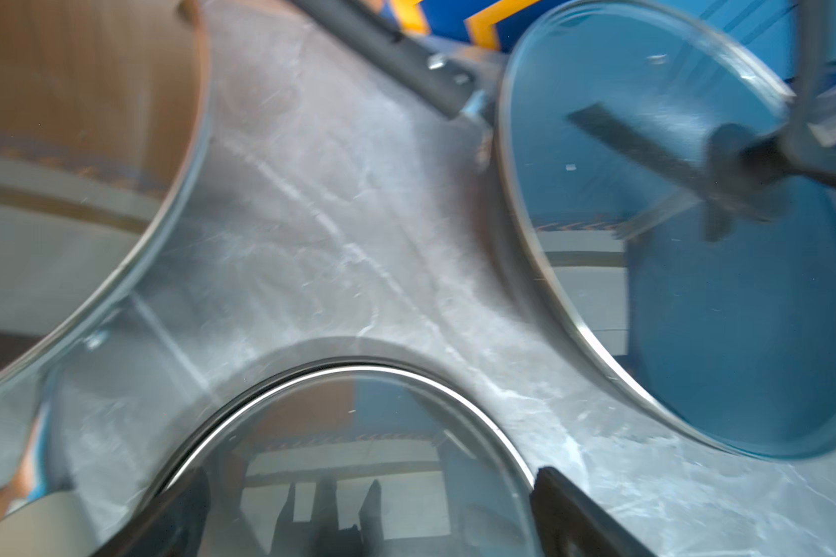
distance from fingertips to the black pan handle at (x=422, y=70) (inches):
7.8
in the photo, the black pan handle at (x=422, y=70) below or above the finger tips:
above
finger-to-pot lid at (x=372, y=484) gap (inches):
5.1
